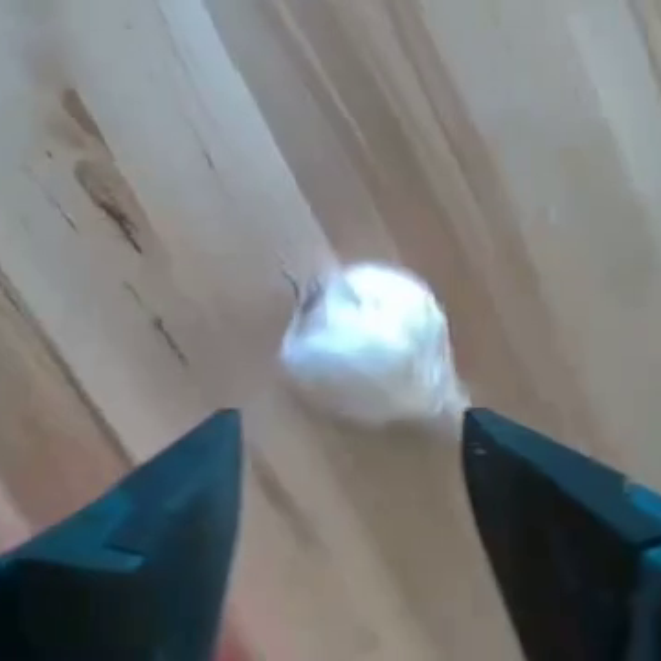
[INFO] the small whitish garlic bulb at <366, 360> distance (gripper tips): 4cm.
